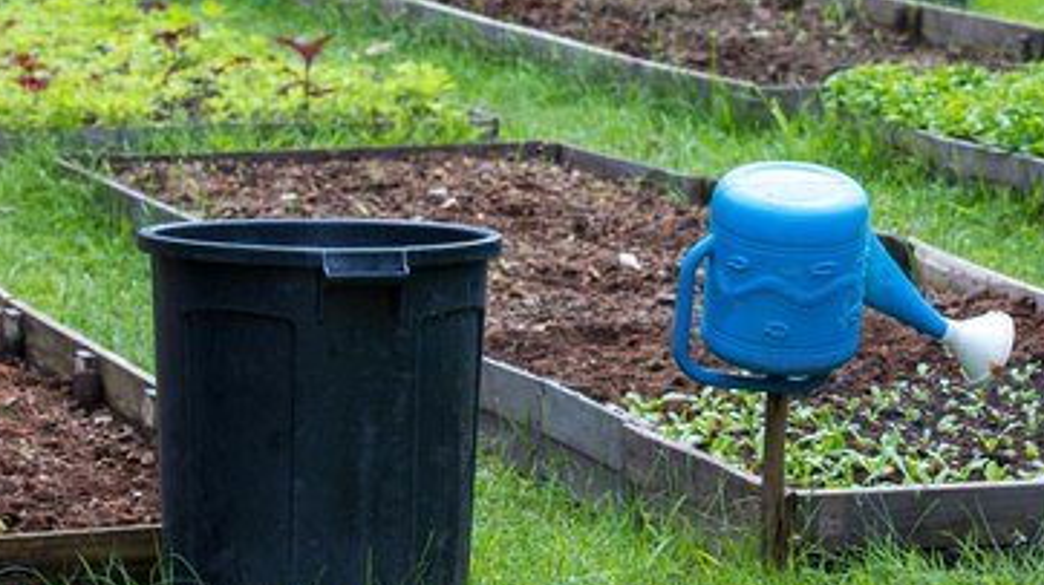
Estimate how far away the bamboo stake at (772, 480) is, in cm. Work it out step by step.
Edge pixels: (774, 393), (774, 567)
True size ~ 33.5 cm
Apparent size = 567 - 393 = 174 px
Focal length ~ 3010 px
Depth = focal length * true size / apparent size = 3010 * 33.5 / 174 = 579.5 cm
